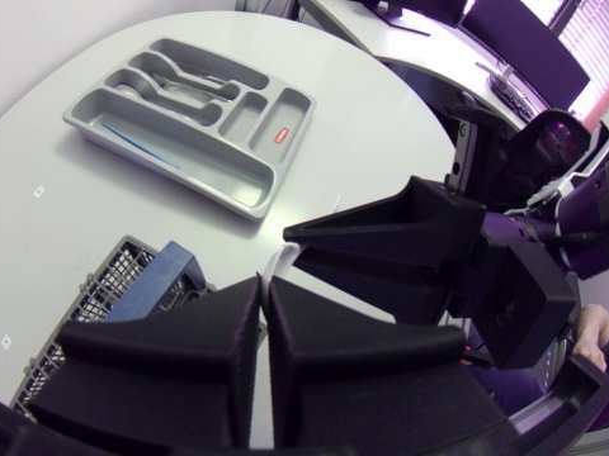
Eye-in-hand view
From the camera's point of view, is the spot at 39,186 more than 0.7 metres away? No.
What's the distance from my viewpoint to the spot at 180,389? 3.5 centimetres or so.
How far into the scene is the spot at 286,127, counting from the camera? Roughly 48.6 centimetres from the viewpoint.
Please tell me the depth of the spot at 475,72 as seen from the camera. About 110.6 centimetres from the camera.
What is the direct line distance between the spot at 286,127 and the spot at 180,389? Roughly 49.5 centimetres.
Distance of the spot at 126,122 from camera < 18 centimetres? No.
